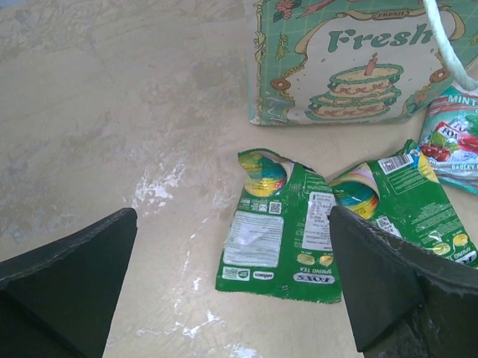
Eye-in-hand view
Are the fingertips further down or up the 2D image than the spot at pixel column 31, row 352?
The fingertips are further up in the 2D image.
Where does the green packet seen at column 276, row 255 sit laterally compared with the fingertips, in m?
I need to move sideways to line up with the green packet seen at column 276, row 255, and the move is 0.036 m right.
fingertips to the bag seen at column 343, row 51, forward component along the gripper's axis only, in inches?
In the pointing direction, the distance still to close between the jaws and the bag seen at column 343, row 51 is 6.1 in.
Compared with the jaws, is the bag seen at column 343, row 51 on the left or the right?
The side of the gripper that the bag seen at column 343, row 51 is on is the right.
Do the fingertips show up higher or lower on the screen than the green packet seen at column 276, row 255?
In the picture, the fingertips appear higher than the green packet seen at column 276, row 255.
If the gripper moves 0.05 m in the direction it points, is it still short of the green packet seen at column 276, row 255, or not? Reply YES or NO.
YES
